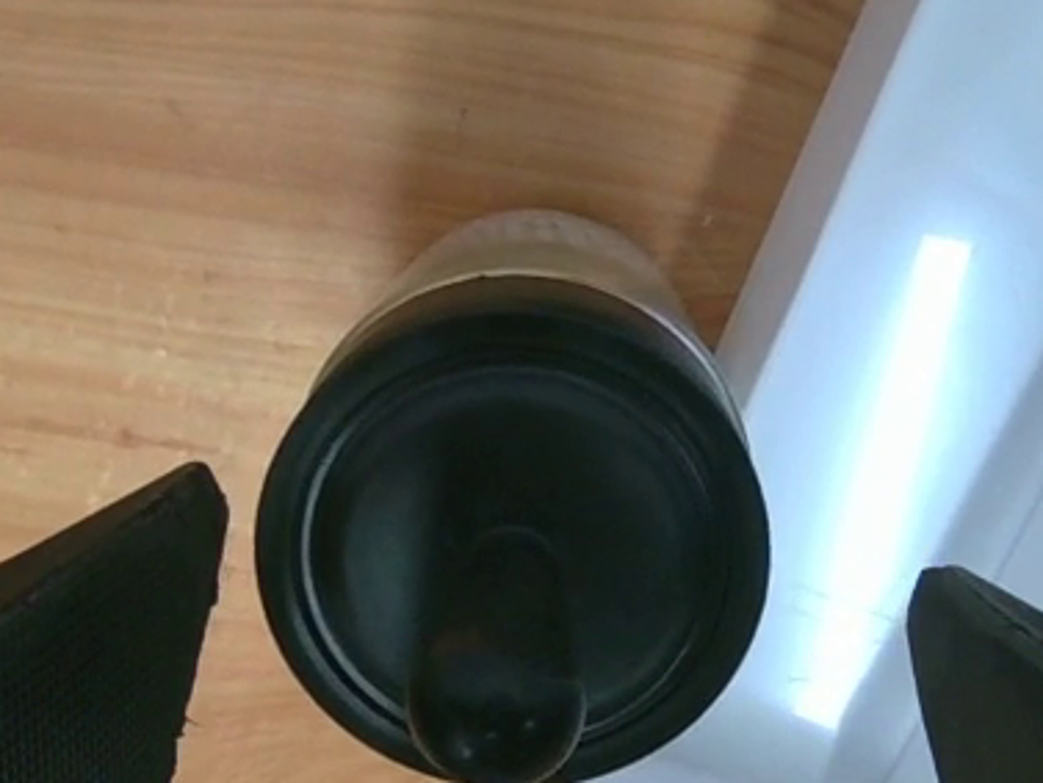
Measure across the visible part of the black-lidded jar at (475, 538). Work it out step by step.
Physical size ≈ 6.0 cm
Opposite edges: (286, 654), (723, 388)
Size in pixels = √((723 − 286)² + (654 − 388)²) = 512 px
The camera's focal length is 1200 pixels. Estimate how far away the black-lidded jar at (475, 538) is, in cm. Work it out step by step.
Distance = focal length × physical size / size in pixels = 1200 × 6.0 / 512 = 14.1 cm
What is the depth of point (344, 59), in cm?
23.1
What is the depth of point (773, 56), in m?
0.23
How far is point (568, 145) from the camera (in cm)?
23.6
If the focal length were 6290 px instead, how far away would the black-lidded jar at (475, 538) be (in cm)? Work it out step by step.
Distance = focal length × physical size / size in pixels = 6290 × 6.0 / 512 = 73.7 cm
